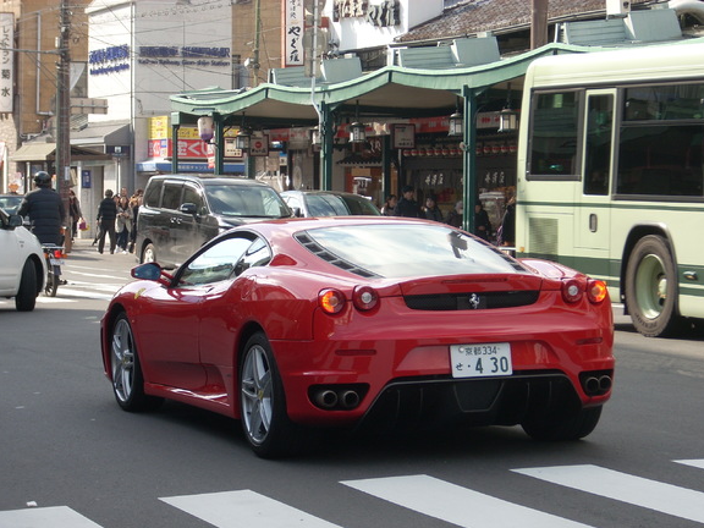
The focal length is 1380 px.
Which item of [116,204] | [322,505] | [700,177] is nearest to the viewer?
[322,505]

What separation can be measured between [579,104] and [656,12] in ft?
26.9

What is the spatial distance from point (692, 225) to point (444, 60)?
13086 millimetres

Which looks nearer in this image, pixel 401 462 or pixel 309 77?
pixel 401 462

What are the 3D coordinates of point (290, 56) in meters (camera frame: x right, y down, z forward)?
(-1.90, -6.36, 42.43)

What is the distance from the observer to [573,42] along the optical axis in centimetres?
2359

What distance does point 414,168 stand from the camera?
36579 millimetres

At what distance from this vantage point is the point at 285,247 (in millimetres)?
8098

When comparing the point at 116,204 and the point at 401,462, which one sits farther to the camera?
the point at 116,204

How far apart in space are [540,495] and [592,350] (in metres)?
1.24

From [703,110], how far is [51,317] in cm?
845

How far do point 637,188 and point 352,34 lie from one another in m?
26.3

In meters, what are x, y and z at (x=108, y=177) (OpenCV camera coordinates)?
(-9.77, -3.45, 55.44)

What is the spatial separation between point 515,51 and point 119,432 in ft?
81.6

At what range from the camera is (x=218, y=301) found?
827 centimetres

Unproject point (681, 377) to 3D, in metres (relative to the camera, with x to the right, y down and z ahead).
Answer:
(2.80, 0.96, 11.72)

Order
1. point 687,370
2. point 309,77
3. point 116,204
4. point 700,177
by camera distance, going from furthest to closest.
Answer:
1. point 116,204
2. point 309,77
3. point 700,177
4. point 687,370

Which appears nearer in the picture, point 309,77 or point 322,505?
point 322,505

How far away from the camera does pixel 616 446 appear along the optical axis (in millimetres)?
8126

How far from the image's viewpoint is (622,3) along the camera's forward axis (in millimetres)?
27199

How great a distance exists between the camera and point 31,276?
18.4m

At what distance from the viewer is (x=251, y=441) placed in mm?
7783

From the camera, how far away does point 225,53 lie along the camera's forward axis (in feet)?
185
